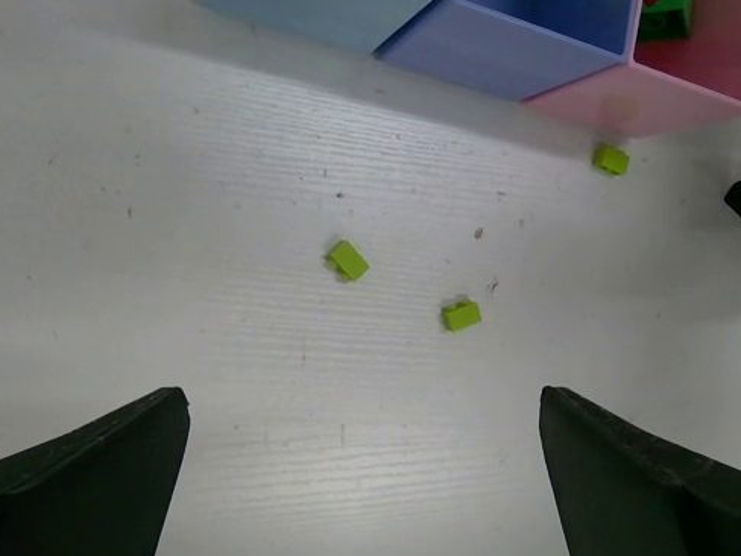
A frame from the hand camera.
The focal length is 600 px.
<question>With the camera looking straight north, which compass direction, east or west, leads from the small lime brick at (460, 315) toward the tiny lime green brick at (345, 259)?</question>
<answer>west</answer>
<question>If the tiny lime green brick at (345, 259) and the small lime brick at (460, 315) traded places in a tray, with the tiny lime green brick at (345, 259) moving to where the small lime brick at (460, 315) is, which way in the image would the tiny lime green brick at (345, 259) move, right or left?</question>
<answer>right</answer>
